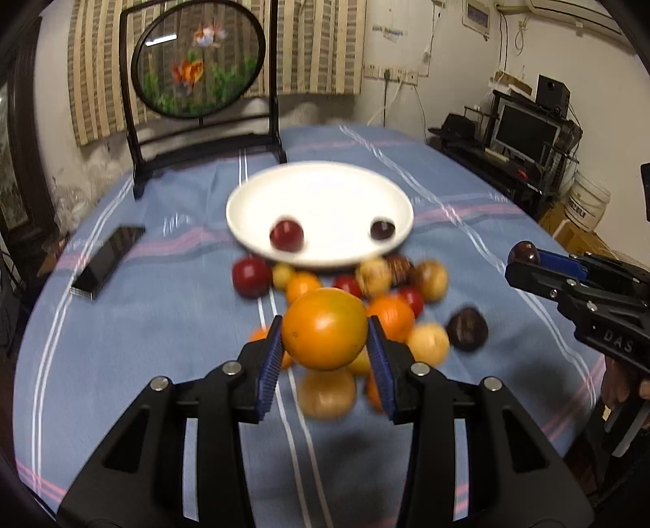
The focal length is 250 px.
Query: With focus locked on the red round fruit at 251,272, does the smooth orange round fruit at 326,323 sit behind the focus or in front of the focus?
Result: In front of the focus.
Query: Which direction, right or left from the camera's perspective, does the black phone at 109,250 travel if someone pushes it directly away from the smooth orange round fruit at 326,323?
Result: Left.
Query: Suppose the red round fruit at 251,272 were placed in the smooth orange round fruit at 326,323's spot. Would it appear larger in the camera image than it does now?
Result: Yes.
